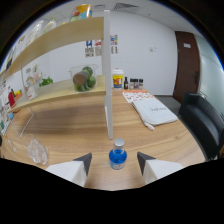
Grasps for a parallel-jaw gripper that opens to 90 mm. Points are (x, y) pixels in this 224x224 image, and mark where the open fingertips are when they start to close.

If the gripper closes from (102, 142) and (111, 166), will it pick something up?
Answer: No

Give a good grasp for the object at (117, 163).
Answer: [[104, 145], [131, 158]]

